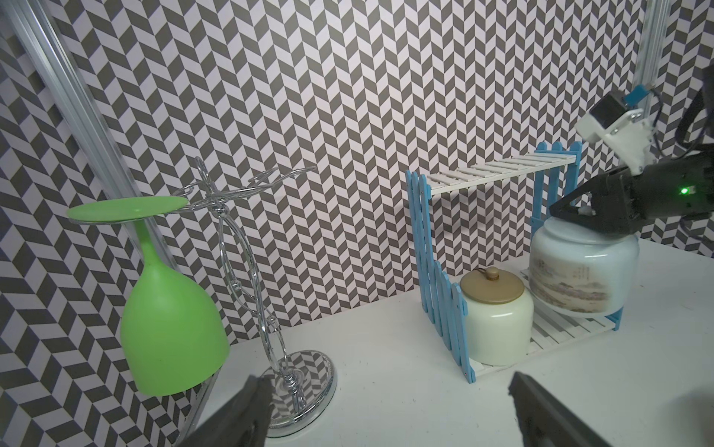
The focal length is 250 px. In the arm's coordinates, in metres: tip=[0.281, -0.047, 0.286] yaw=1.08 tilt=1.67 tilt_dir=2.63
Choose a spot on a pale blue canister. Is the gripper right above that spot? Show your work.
Pale blue canister: pixel (588, 263)
Going straight down, the gripper lands: below the image
Gap right in the image ~ 0.256 m
Gap up in the image ~ 0.217 m
Image right, in the arm's axes = (cos(yaw), sin(yaw)) = (cos(1.08), sin(1.08)) = (0.471, 0.882)
Image up, in the arm's axes = (-sin(yaw), cos(yaw)) = (-0.882, 0.471)
Move = gap right * image right + gap up * image up = 0.256 * (0.471, 0.882) + 0.217 * (-0.882, 0.471) = (-0.071, 0.328) m
New position = tip + move = (0.281, -0.047) + (-0.071, 0.328) = (0.210, 0.281) m
Length of the move = sqrt((-0.071)**2 + 0.328**2) = 0.336 m
Lined up (within 0.02 m)? 0.336 >= 0.02, so no
